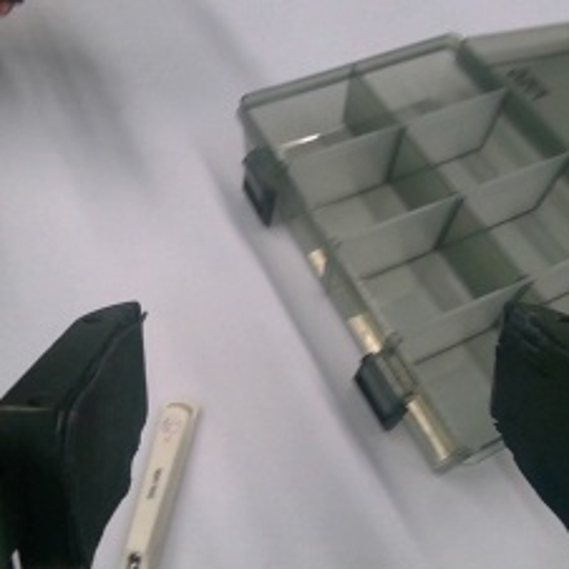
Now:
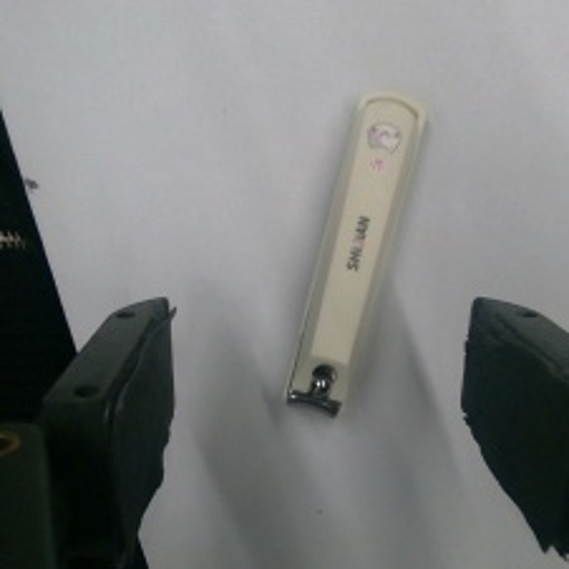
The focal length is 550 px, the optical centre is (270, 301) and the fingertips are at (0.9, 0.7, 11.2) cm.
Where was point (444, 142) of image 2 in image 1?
[211, 419]
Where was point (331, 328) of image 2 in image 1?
[137, 531]
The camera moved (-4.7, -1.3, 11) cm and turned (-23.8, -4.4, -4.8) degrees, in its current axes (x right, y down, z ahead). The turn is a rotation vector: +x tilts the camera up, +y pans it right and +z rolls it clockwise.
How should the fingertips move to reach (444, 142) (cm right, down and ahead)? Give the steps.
Same point in image 1: (211, 419)
Lens distortion: small
Corrected for the turn = (211, 419) rotated by (23.8, 4.4, 4.8) degrees = (254, 184)
Parallax in x = 254 - 444 = -190 px
Pixels from centre = 254 - 270 = -16 px
Depth = (focal length * move right - pixels from centre * move ahead) / parallax = (550 * (-4.7) - (-16) * 11) / (-190) = (-2585 - (-176)) / (-190) = -2409 / (-190) = 12.7 cm
Right of the camera = (x - centre x) * depth / focal length = (444 - 270) * 12.7 / 550 = 4.0 cm
Down from the camera = (y - centre y) * depth / focal length = (142 - 301) * 12.7 / 550 = -3.7 cm
From the fingertips = (right, down, depth) - fingertips = (4.0, -3.7, 12.7) - (0.9, 0.7, 11.2) = (3.1, -4.4, 1.5) cm
Between the fingers? no
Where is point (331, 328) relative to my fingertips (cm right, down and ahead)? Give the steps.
Same point in image 1: (137, 531)
Lens distortion: small
Corrected for the turn = (137, 531) rotated by (23.8, 4.4, 4.8) degrees = (182, 280)
Parallax in x = 182 - 331 = -149 px
Pixels from centre = 182 - 270 = -88 px
Depth = (focal length * move right - pixels from centre * move ahead) / parallax = (550 * (-4.7) - (-88) * 11) / (-149) = (-2585 - (-968)) / (-149) = -1617 / (-149) = 10.9 cm
Right of the camera = (x - centre x) * depth / focal length = (331 - 270) * 10.9 / 550 = 1.2 cm
Down from the camera = (y - centre y) * depth / focal length = (328 - 301) * 10.9 / 550 = 0.5 cm
From the fingertips = (right, down, depth) - fingertips = (1.2, 0.5, 10.9) - (0.9, 0.7, 11.2) = (0.3, -0.2, -0.3) cm
Between the fingers? yes
